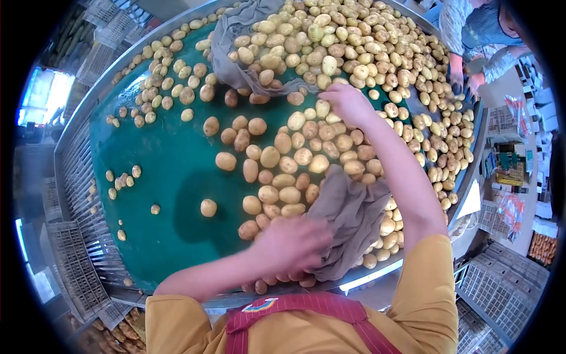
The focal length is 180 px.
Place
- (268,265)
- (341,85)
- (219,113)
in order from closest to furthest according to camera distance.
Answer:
(268,265)
(341,85)
(219,113)

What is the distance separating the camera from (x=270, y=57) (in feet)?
1.184

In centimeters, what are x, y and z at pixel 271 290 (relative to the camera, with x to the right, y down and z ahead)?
(-5.0, 32.3, 46.3)

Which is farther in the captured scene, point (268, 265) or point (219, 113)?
point (219, 113)

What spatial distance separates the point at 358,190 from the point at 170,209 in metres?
0.543

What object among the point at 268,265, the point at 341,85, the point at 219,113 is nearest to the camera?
the point at 268,265

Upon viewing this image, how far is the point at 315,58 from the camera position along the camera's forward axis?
14.67 inches

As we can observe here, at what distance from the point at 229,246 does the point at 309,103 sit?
456 mm

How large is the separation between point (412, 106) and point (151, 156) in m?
0.855

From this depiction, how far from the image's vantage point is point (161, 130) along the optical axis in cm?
44.6

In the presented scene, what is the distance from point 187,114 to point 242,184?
0.251 metres

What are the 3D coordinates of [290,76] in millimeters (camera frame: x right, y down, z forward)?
(6, -277, 428)

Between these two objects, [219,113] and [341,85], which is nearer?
[341,85]

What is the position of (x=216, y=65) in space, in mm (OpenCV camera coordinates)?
(-189, -302, 380)

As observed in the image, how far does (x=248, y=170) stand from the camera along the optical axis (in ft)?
1.403

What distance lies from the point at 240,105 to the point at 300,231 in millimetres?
356

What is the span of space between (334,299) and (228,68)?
582mm

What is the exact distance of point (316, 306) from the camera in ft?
0.939

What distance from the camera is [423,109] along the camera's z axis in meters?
0.446

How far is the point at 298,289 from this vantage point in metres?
0.444

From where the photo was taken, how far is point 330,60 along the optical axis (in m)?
0.370

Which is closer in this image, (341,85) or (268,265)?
(268,265)

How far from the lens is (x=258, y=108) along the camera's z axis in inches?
17.61
